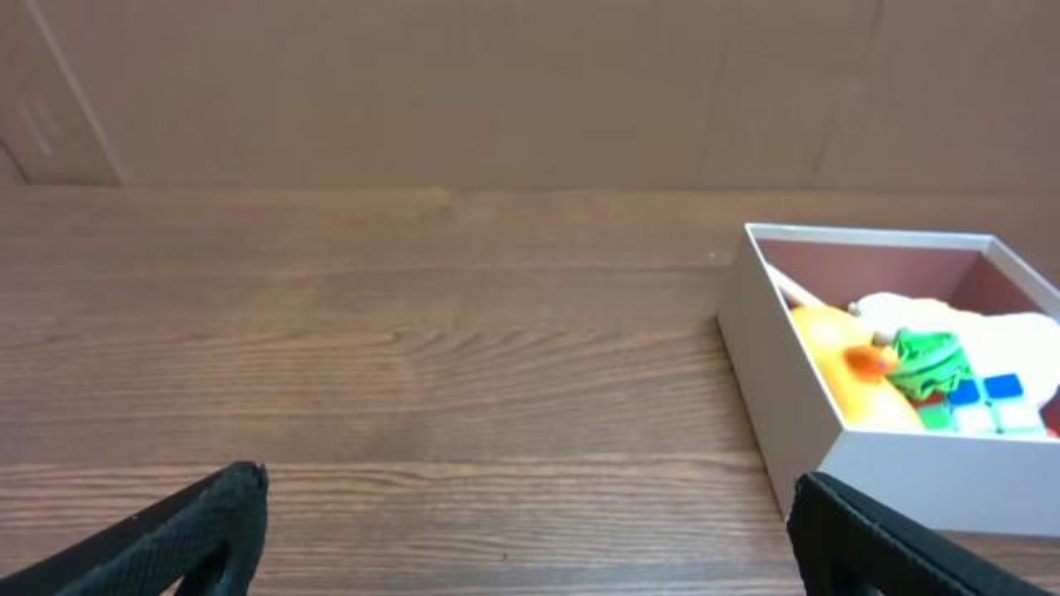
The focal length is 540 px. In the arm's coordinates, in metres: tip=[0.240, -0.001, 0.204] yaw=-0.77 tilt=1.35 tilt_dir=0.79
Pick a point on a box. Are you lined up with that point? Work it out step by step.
Box: at (969, 482)
Where the gripper would land if lowered vertically: below the picture
Error right in the picture ≈ 0.243 m
Error up in the picture ≈ 0.110 m
Picture right, in the arm's axes = (cos(yaw), sin(yaw)) = (cos(-0.77), sin(-0.77)) = (0.718, -0.696)
Picture up, in the arm's axes = (-sin(yaw), cos(yaw)) = (0.696, 0.718)
Move = error right · picture right + error up · picture up = 0.243 · (0.718, -0.696) + 0.110 · (0.696, 0.718) = (0.251, -0.090) m
Target = tip + move = (0.240, -0.001) + (0.251, -0.090) = (0.491, -0.091) m
Distance to move = √(0.251² + (-0.090)²) = 0.267 m
Lined up (within 0.02 m)? 0.267 ≥ 0.02, so no
